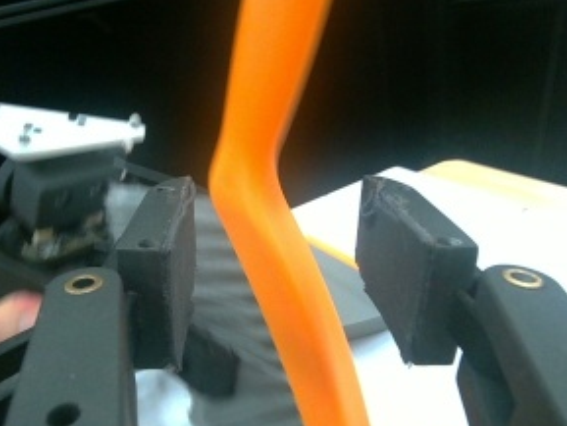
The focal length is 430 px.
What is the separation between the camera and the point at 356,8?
1.27 m

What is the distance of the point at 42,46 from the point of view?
89.7 cm

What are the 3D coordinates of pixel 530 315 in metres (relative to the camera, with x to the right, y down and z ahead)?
(0.036, 0.015, 0.065)

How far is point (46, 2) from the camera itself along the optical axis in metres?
0.85

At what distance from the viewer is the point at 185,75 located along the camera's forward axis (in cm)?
109.0

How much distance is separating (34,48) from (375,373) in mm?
969

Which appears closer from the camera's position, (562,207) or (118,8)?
(562,207)

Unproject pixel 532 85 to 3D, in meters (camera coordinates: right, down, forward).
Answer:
(0.718, -0.370, 1.301)

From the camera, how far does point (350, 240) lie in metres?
0.48

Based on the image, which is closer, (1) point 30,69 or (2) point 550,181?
(1) point 30,69

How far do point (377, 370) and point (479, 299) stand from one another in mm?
265

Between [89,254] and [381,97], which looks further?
[381,97]

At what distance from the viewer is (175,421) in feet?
0.99

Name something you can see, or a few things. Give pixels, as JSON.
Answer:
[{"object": "orange handle", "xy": [267, 197]}]

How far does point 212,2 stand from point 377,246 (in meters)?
1.12

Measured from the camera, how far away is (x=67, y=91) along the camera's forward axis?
95.2 centimetres

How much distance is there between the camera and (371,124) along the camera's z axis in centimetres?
143.5

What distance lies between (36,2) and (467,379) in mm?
1050
